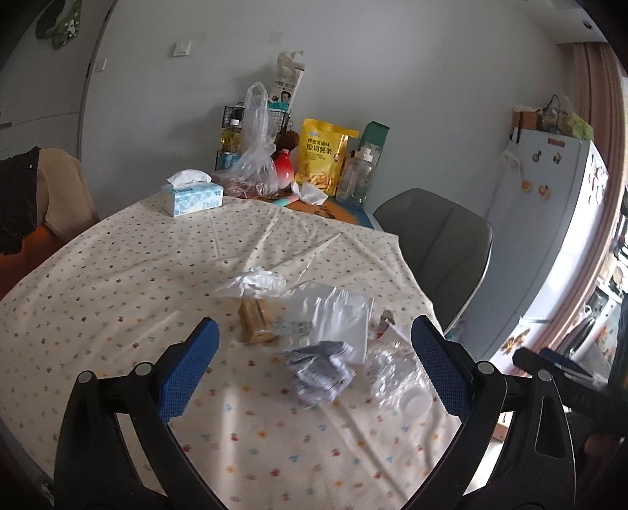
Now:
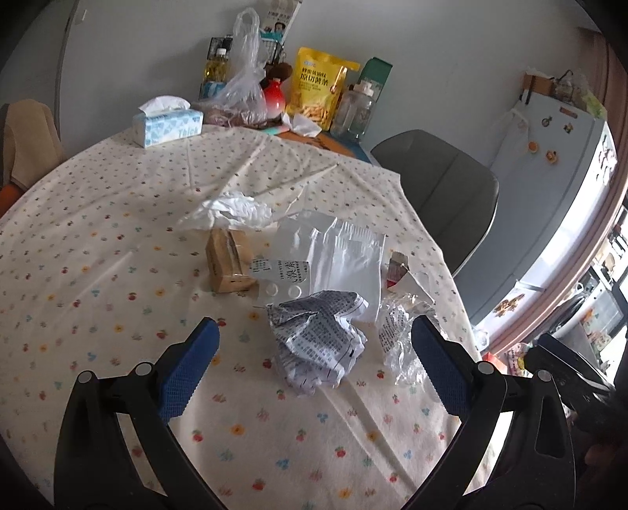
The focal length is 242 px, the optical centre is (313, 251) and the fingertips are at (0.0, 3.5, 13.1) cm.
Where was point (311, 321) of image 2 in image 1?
[314, 360]
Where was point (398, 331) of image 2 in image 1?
[381, 369]
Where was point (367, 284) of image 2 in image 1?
[356, 336]
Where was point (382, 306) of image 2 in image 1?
[371, 352]
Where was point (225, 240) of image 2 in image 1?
[254, 307]
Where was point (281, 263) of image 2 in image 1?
[294, 323]
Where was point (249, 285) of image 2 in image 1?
[271, 338]
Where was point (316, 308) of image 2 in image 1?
[318, 352]
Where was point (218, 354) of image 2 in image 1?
[248, 385]
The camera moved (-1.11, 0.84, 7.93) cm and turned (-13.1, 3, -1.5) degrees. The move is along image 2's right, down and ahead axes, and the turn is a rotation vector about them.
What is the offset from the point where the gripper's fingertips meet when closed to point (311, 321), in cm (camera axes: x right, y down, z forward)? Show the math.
Match in image 1: (314, 360)
Lens distortion: too large to triangulate
Estimated depth ≈ 13.8 cm
Right of the camera = (x - centre x) × depth / focal length = (311 - 313) × 13.8 / 242 = -0.1 cm
Down from the camera = (y - centre y) × depth / focal length = (321 - 251) × 13.8 / 242 = 4.0 cm
From the fingertips = (right, down, depth) - fingertips = (-0.1, 4.0, 13.8) - (0.0, 3.5, 13.1) = (-0.1, 0.5, 0.7) cm
Between the fingers? maybe
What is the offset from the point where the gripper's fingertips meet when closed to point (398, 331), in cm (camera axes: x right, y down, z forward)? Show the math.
Match in image 1: (381, 369)
Lens distortion: large, but it mostly cancels out here
Without the rotation = (381, 369) rotated by (13.1, -3, 1.5) degrees = (361, 307)
Disparity in x = 361 - 398 = -37 px
Pixels from centre = 361 - 313 = 48 px
Depth = (focal length × move right - pixels from centre × move ahead) / disparity = (242 × (-1.11) - 48 × 7.93) / (-37) = (-268.62 - 380.64) / (-37) = -649.26 / (-37) = 17.5 cm
Right of the camera ≈ 6.8 cm
Down from the camera ≈ 6.4 cm
From the fingertips = (right, down, depth) - fingertips = (6.8, 6.4, 17.5) - (0.0, 3.5, 13.1) = (6.8, 2.9, 4.4) cm
Between the fingers? no
